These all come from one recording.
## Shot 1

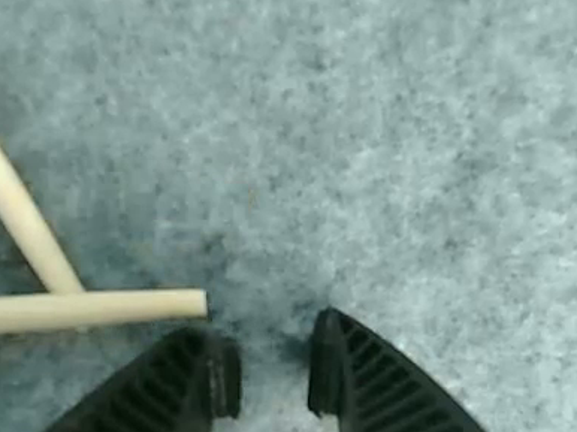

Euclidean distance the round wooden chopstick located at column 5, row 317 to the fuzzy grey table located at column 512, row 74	92 mm
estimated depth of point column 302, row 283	117 mm
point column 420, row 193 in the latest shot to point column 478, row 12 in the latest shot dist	32 mm
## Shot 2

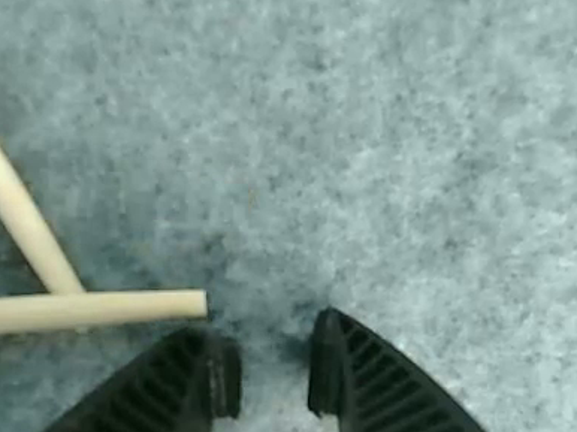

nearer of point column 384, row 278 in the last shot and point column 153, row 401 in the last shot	point column 153, row 401 in the last shot
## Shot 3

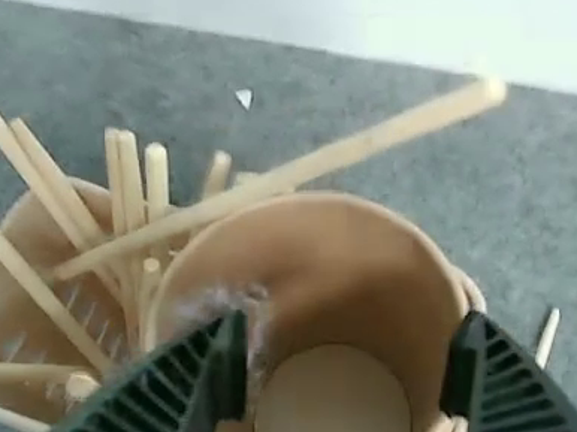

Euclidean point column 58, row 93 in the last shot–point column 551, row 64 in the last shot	322 mm
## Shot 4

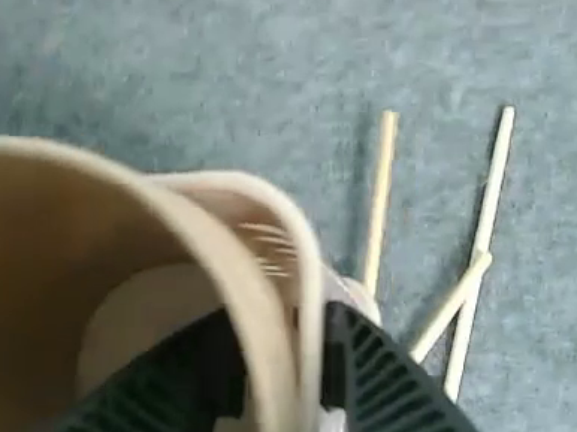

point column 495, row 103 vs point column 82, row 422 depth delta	140 mm
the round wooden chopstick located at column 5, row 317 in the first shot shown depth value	104 mm
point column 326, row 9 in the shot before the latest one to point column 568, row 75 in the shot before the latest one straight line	153 mm
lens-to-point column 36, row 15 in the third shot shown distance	493 mm
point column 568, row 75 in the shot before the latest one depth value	413 mm
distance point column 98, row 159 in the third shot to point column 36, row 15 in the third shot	140 mm
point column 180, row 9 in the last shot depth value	240 mm
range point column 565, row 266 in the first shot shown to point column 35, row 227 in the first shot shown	91 mm
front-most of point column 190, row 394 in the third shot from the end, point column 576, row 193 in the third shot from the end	point column 190, row 394 in the third shot from the end
